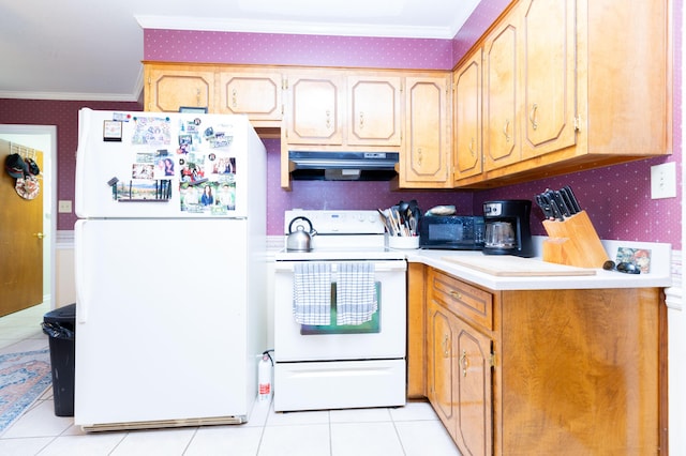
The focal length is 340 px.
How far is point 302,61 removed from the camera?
2.33m

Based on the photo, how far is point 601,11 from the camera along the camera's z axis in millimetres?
1179

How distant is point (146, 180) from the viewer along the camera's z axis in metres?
1.65

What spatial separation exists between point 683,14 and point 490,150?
83 cm

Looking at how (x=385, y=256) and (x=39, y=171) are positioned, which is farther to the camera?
(x=39, y=171)

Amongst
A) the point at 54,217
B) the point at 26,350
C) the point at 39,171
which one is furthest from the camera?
the point at 39,171

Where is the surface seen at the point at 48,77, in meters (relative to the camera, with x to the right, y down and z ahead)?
(-2.73, -1.40, 3.14)

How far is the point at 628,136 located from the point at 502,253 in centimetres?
79

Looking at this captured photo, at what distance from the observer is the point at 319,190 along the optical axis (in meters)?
2.61

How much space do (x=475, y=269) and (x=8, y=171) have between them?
518 centimetres

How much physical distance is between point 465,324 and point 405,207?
1065 millimetres

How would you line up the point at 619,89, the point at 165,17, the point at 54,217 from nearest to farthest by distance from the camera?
the point at 619,89
the point at 165,17
the point at 54,217

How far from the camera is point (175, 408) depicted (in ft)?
5.59

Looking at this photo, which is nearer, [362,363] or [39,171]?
[362,363]

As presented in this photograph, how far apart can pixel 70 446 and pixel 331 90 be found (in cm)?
242

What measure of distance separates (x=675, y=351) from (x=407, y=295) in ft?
3.66

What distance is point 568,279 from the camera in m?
1.13

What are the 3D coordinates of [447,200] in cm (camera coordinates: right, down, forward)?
(83, -22, 271)

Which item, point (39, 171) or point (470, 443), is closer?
point (470, 443)

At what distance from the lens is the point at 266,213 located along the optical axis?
2484 mm

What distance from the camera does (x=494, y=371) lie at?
119cm

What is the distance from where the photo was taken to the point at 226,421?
1.77 meters

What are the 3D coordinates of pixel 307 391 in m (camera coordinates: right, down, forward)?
(-0.20, 0.92, 1.90)
